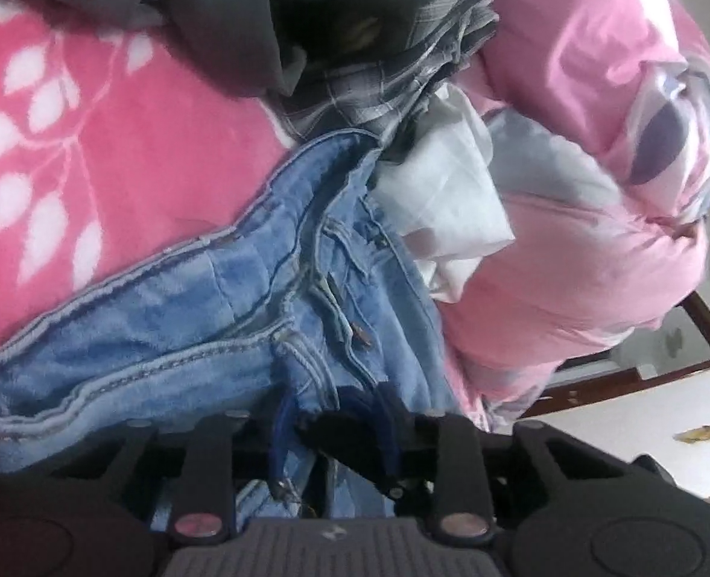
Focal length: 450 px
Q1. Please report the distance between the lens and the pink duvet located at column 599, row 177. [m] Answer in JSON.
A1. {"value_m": 0.467}

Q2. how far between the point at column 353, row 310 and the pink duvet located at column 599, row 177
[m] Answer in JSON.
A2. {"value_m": 0.375}

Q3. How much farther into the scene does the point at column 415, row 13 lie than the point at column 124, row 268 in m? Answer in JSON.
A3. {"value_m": 0.084}

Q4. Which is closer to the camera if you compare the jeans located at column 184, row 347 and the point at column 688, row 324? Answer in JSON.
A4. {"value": "jeans located at column 184, row 347"}

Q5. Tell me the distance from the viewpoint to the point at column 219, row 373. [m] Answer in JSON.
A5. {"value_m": 0.133}

